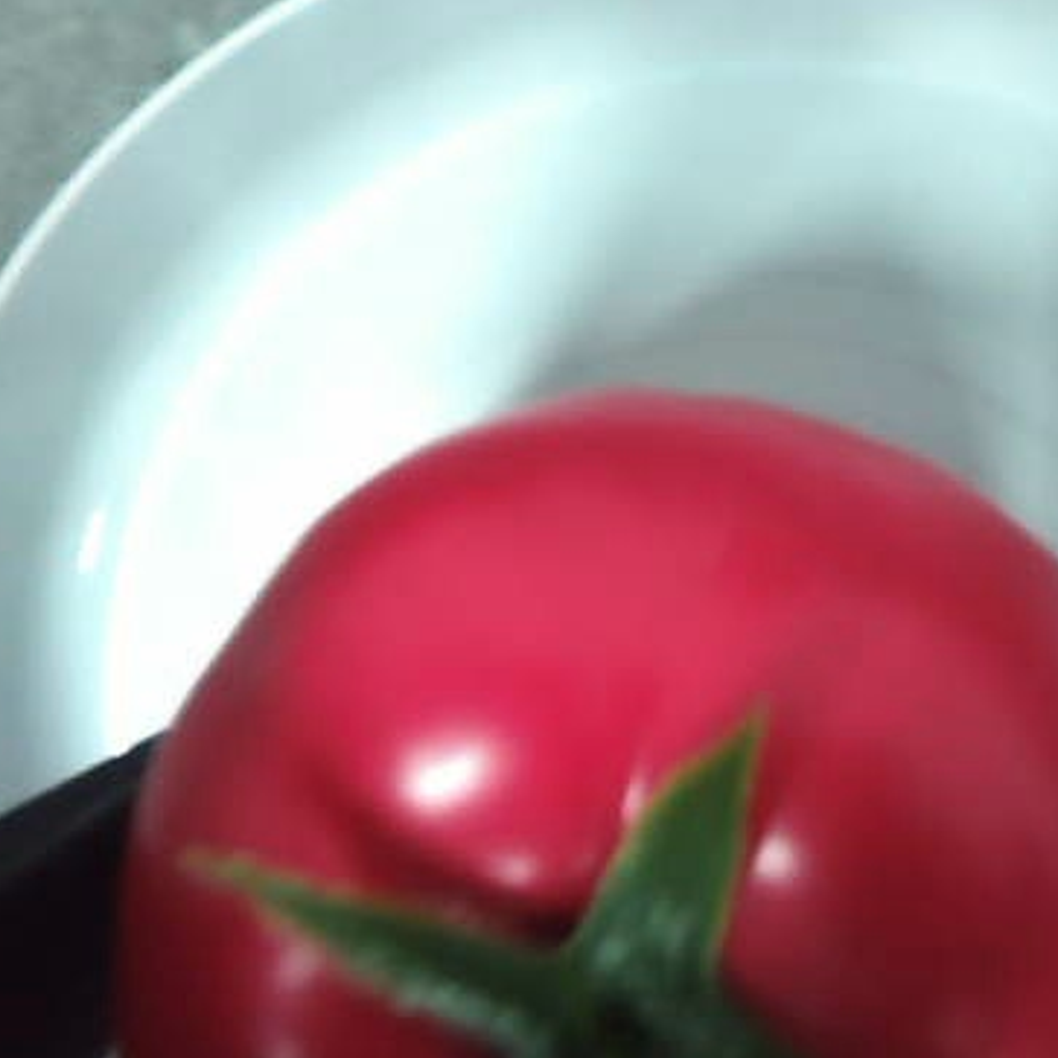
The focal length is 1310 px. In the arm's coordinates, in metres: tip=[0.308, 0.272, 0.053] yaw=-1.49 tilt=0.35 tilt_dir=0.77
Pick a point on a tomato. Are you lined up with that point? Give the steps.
Tomato: pixel (598, 590)
Spot straight below the gripper: (686, 770)
Offset right in the image ≈ 0.003 m
Offset up in the image ≈ 0.027 m
Image right, in the arm's axes = (cos(yaw), sin(yaw)) = (cos(-1.49), sin(-1.49)) = (0.081, -0.997)
Image up, in the arm's axes = (-sin(yaw), cos(yaw)) = (0.997, 0.081)
Move = offset right × image right + offset up × image up = 0.003 × (0.081, -0.997) + 0.027 × (0.997, 0.081) = (0.027, -0.001) m
New position = tip + move = (0.308, 0.272) + (0.027, -0.001) = (0.335, 0.271) m
Distance to move = √(0.027² + (-0.001)²) = 0.027 m
Lined up (within 0.02 m)? 0.027 ≥ 0.02, so no
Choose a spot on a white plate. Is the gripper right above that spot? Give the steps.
White plate: pixel (966, 173)
Spot straight below the gripper: (686, 770)
Offset right in the image ≈ 0.023 m
Offset up in the image ≈ 0.057 m
Image right, in the arm's axes = (cos(yaw), sin(yaw)) = (cos(-1.49), sin(-1.49)) = (0.081, -0.997)
Image up, in the arm's axes = (-sin(yaw), cos(yaw)) = (0.997, 0.081)
Move = offset right × image right + offset up × image up = 0.023 × (0.081, -0.997) + 0.057 × (0.997, 0.081) = (0.059, -0.018) m
New position = tip + move = (0.308, 0.272) + (0.059, -0.018) = (0.367, 0.254) m
Distance to move = √(0.059² + (-0.018)²) = 0.062 m
Lined up (within 0.02 m)? 0.062 ≥ 0.02, so no
